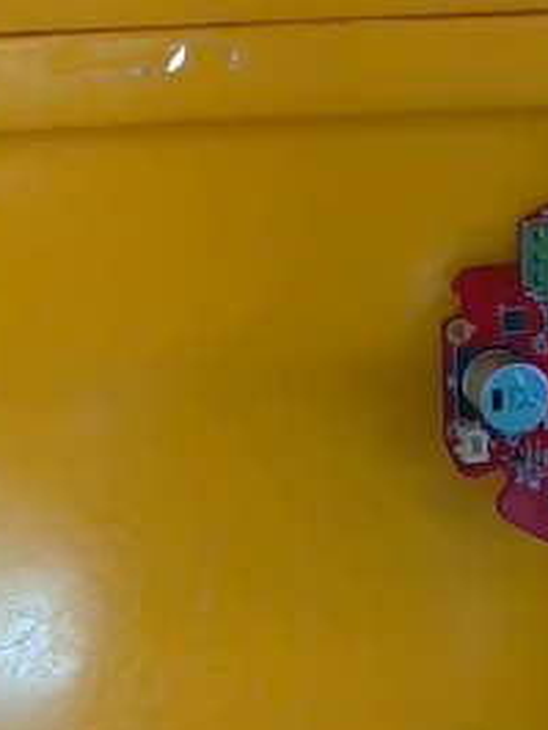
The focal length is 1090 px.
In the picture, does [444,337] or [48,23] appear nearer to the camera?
[48,23]

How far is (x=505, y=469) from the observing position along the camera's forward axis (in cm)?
27.2

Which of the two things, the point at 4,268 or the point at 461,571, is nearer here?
the point at 4,268

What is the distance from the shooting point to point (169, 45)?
16.9cm

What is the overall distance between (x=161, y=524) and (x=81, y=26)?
14.7cm

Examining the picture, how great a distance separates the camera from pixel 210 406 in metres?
0.267

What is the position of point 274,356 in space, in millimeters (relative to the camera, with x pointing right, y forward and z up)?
(0, 264, 2)

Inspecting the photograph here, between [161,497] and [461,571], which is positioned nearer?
[161,497]

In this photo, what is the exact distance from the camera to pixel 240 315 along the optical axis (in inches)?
10.16

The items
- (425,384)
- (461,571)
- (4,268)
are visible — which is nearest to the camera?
(4,268)

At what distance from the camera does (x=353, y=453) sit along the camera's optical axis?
0.278 m

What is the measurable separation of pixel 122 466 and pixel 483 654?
11.6cm

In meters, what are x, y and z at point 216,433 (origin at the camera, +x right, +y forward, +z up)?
(-0.015, 0.270, -0.017)

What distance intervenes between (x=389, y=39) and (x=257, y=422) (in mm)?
120

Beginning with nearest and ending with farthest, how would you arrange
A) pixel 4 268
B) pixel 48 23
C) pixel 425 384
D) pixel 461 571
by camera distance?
pixel 48 23 → pixel 4 268 → pixel 425 384 → pixel 461 571

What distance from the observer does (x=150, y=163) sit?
239 millimetres

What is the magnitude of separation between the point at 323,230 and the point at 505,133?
46 millimetres

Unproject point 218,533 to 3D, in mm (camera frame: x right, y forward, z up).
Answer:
(-15, 283, -43)

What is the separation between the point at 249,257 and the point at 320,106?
0.256 feet

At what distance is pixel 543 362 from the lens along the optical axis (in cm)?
26.6

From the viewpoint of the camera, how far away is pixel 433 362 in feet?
0.889

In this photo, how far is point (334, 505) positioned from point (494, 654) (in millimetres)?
68

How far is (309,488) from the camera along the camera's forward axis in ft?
0.922
